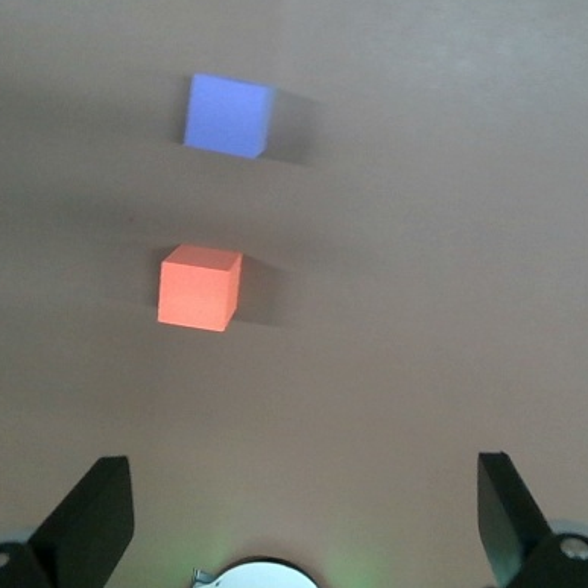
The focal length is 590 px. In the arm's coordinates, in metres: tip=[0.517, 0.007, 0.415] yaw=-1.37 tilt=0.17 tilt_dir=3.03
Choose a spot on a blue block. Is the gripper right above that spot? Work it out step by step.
Blue block: at (230, 110)
Spot straight below the gripper: (350, 193)
Offset right in the image ~ -0.098 m
Offset up in the image ~ 0.081 m
Image right, in the arm's axes = (cos(yaw), sin(yaw)) = (cos(-1.37), sin(-1.37)) = (0.199, -0.980)
Image up, in the arm's axes = (-sin(yaw), cos(yaw)) = (0.980, 0.199)
Move = offset right * image right + offset up * image up = -0.098 * (0.199, -0.980) + 0.081 * (0.980, 0.199) = (0.060, 0.112) m
Goal = tip + move = (0.517, 0.007) + (0.060, 0.112) = (0.577, 0.119) m
Distance to move = sqrt(0.060**2 + 0.112**2) = 0.127 m
Lined up (within 0.02 m)? 0.127 >= 0.02, so no
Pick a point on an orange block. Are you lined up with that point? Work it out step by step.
Orange block: at (199, 277)
Spot straight below the gripper: (350, 193)
Offset right in the image ~ -0.136 m
Offset up in the image ~ -0.065 m
Image right, in the arm's axes = (cos(yaw), sin(yaw)) = (cos(-1.37), sin(-1.37)) = (0.199, -0.980)
Image up, in the arm's axes = (-sin(yaw), cos(yaw)) = (0.980, 0.199)
Move = offset right * image right + offset up * image up = -0.136 * (0.199, -0.980) + (-0.065) * (0.980, 0.199) = (-0.091, 0.120) m
Goal = tip + move = (0.517, 0.007) + (-0.091, 0.120) = (0.426, 0.127) m
Distance to move = sqrt((-0.091)**2 + 0.120**2) = 0.151 m
Lined up (within 0.02 m)? 0.151 >= 0.02, so no
